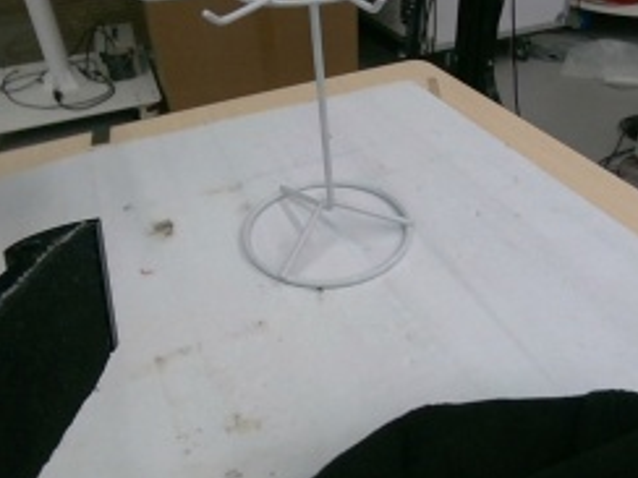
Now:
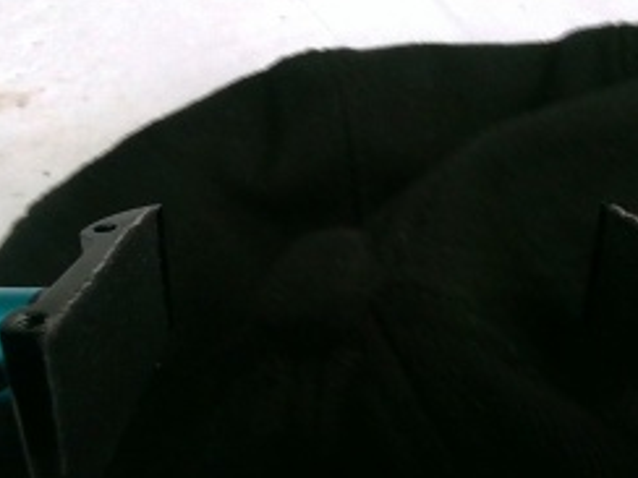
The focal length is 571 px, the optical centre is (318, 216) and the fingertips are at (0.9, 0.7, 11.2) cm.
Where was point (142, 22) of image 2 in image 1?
[324, 368]
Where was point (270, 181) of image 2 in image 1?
out of view
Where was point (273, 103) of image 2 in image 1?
[406, 443]
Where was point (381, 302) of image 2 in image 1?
out of view
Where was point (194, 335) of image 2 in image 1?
out of view
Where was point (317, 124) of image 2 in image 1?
[433, 452]
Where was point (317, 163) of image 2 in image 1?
out of view
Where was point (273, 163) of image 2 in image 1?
out of view
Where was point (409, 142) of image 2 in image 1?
[490, 468]
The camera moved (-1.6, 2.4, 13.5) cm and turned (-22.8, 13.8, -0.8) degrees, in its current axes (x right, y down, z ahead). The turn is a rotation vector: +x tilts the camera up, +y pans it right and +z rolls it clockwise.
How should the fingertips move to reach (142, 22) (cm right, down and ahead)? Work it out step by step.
In image 1: (324, 368)
Lens distortion: small
Corrected for the turn = (324, 368) rotated by (22.8, -13.8, 0.8) degrees = (183, 136)
Shift in y = 136 − 22 = 114 px
Pixels from centre = 136 − 216 = -80 px
Depth = (focal length × move down − pixels from centre × move ahead) ÷ shift = (571 × 2.4 − (-80) × 13.5) ÷ 114 = (1370.4 − (-1080)) ÷ 114 = 2450.4 ÷ 114 = 21.5 cm
Right of the camera = (x − centre x) × depth ÷ focal length = (142 − 318) × 21.5 ÷ 571 = -6.6 cm
Down from the camera = (y − centre y) × depth ÷ focal length = (22 − 216) × 21.5 ÷ 571 = -7.3 cm
Offset = (right, down, depth) − fingertips = (-6.6, -7.3, 21.5) − (0.9, 0.7, 11.2) = (-7.5, -8.0, 10.3) cm
Between the fingers? no
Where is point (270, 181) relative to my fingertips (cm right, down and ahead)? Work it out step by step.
In image 1: out of view, so can't triangulate
Depth ≈ 15.7 cm
Right of the camera = (x − centre x) × depth ÷ focal length = (270 − 318) × 15.7 ÷ 571 = -1.3 cm
Down from the camera = (y − centre y) × depth ÷ focal length = (181 − 216) × 15.7 ÷ 571 = -1.0 cm
Offset = (right, down, depth) − fingertips = (-1.3, -1.0, 15.7) − (0.9, 0.7, 11.2) = (-2.2, -1.7, 4.5) cm
Between the fingers? no
